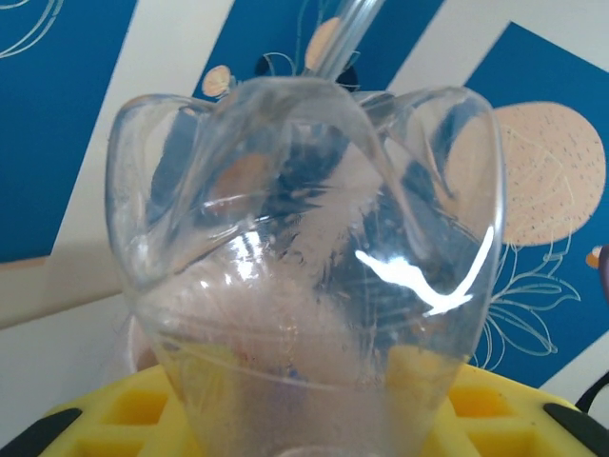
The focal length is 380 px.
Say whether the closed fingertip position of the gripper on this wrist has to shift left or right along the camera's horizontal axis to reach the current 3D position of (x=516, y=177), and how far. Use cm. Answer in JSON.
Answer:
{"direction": "right", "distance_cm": 34.2}

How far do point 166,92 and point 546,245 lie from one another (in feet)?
2.022

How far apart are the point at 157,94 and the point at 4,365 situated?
417 millimetres

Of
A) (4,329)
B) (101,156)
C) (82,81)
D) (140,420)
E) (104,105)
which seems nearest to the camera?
(140,420)

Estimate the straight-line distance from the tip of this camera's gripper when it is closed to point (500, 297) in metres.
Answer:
0.645

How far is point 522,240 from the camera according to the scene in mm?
611

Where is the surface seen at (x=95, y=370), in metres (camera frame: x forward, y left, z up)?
(0.561, 0.317, -0.216)

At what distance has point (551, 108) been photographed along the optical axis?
0.572m

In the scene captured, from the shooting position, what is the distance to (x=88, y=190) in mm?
502

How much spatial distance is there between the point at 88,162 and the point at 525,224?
654mm

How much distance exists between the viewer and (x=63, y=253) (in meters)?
0.541

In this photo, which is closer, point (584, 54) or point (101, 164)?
point (101, 164)

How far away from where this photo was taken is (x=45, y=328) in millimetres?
571

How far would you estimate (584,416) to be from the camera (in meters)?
0.060

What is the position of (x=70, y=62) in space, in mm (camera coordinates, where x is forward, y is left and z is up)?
(380, 240, 170)

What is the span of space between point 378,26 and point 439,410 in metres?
0.743

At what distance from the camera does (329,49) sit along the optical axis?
2.293 ft

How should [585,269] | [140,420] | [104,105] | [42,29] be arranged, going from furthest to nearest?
[585,269]
[104,105]
[42,29]
[140,420]

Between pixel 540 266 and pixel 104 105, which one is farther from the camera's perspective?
pixel 540 266

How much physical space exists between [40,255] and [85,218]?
0.075 metres

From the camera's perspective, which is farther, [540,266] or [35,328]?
[540,266]

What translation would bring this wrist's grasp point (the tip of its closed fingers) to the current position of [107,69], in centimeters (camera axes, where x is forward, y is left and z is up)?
(32.1, 22.3, 21.1)

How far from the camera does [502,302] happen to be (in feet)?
2.092

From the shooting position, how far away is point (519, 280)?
0.622m

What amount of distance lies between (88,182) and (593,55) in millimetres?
734

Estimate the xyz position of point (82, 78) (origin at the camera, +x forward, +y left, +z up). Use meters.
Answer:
(0.399, 0.240, 0.161)

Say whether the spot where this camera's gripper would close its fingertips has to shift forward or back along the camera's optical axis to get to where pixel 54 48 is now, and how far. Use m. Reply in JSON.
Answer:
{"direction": "forward", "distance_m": 0.267}
